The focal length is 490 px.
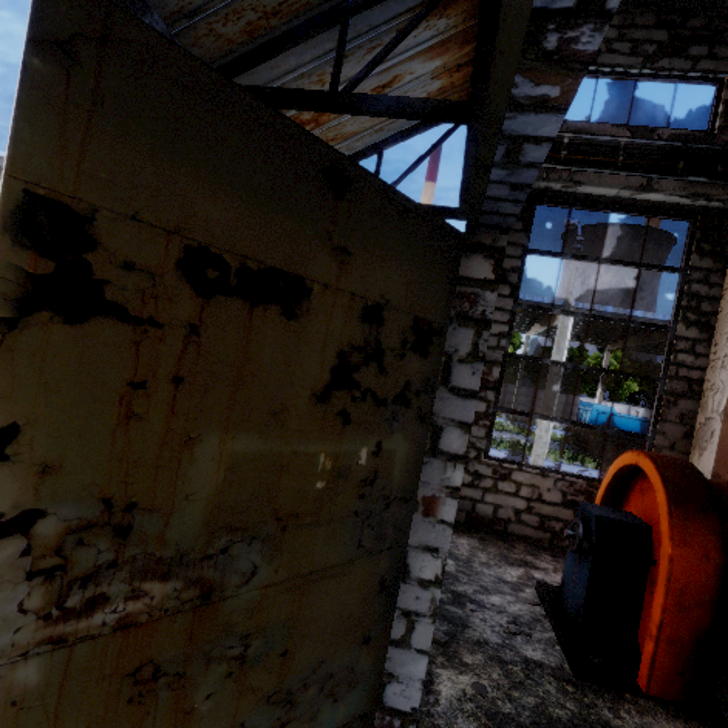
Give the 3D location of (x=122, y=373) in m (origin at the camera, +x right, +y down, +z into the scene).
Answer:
(-0.92, 0.04, 1.85)

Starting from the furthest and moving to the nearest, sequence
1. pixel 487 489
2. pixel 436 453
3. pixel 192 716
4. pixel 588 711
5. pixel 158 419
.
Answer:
1. pixel 487 489
2. pixel 588 711
3. pixel 436 453
4. pixel 192 716
5. pixel 158 419

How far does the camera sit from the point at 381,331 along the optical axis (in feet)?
10.0

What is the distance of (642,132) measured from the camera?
28.0 ft

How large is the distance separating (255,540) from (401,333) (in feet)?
5.03

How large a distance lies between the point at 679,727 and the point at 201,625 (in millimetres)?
4921

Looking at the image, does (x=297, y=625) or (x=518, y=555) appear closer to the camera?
(x=297, y=625)

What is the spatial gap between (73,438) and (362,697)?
2.93 meters

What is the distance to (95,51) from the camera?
5.36 ft

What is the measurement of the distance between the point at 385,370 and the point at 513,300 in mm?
7262

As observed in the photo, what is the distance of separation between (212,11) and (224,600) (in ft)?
9.01

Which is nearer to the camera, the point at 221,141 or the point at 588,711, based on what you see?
the point at 221,141

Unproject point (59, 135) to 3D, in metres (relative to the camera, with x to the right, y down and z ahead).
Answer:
(-1.00, -0.75, 1.58)

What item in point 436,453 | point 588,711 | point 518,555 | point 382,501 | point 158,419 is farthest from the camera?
point 518,555

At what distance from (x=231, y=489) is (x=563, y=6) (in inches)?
86.2

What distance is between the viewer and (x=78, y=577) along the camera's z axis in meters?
1.82

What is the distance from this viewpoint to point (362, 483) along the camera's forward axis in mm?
3124

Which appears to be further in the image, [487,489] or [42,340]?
[487,489]

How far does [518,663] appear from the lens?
17.2 ft

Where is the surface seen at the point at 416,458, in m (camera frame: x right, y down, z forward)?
(0.37, 0.69, 3.58)

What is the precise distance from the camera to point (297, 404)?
2587mm

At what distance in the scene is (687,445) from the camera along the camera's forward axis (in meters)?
9.20

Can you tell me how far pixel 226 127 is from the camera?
6.72 feet
